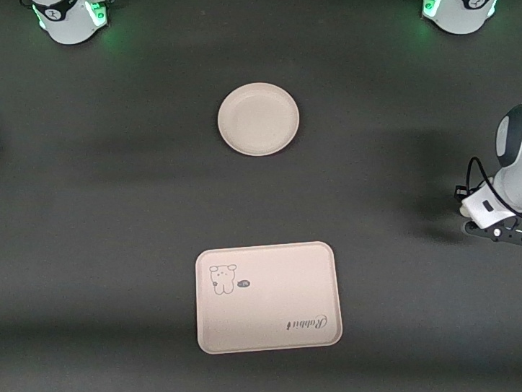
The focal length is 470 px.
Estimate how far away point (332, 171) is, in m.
1.11
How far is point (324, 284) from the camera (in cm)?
101.9
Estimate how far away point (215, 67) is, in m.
1.22
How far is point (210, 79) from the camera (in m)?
1.21
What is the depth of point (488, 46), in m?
1.21
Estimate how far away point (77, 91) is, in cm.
121.9
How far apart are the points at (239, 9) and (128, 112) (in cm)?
41.0
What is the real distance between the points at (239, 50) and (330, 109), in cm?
28.8
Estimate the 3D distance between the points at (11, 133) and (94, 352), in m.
0.58
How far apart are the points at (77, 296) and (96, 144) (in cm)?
36.5
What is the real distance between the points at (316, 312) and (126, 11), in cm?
93.9
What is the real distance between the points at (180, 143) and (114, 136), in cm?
16.9
